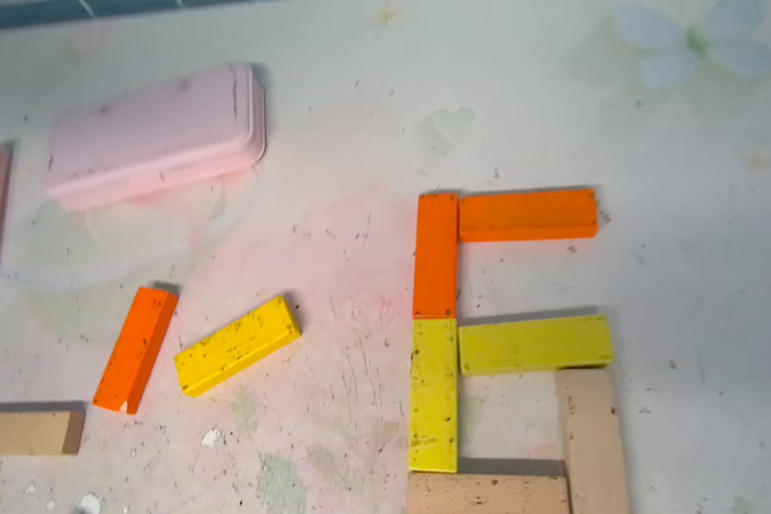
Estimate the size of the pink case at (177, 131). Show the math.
Real span ≈ 20.3 cm
Edges: (47, 167), (264, 108)
Span in pixels = √((264 − 47)² + (167 − 108)²) = 225 px
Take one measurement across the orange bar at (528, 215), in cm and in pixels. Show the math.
Real span ≈ 9.1 cm
Edges: (458, 219), (597, 212)
Span in pixels = √((597 − 458)² + (219 − 212)²) = 139 px
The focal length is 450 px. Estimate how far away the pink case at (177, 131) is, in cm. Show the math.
Depth = focal length × real span / span in pixels = 450 × 20.3 / 225 = 40.6 cm
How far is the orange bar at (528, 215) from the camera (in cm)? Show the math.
Depth = focal length × real span / span in pixels = 450 × 9.1 / 139 = 29.5 cm
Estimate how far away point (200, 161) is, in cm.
37.6
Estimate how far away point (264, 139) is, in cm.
39.5
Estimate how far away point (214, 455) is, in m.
0.316
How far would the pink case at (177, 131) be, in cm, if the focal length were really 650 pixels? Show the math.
Depth = focal length × real span / span in pixels = 650 × 20.3 / 225 = 58.6 cm
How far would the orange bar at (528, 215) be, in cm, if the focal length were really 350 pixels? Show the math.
Depth = focal length × real span / span in pixels = 350 × 9.1 / 139 = 22.9 cm
